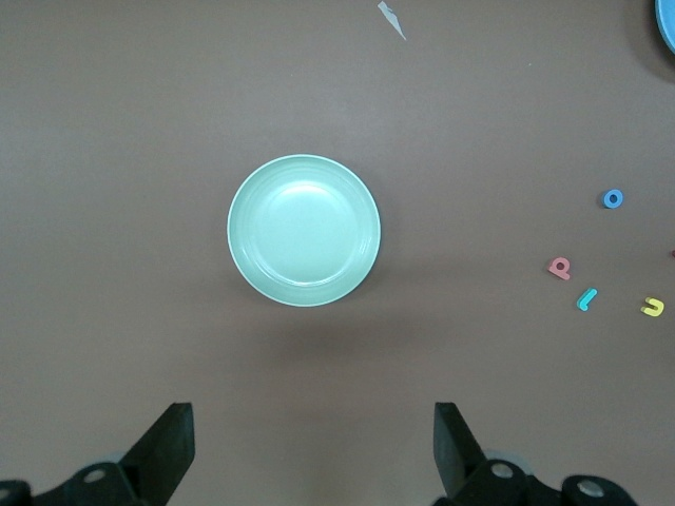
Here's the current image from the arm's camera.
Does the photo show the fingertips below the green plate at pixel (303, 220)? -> Yes.
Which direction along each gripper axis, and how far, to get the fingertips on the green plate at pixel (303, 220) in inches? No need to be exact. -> Looks like 2 in to the left, 3 in up and 15 in forward.
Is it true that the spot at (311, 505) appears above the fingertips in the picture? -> No.
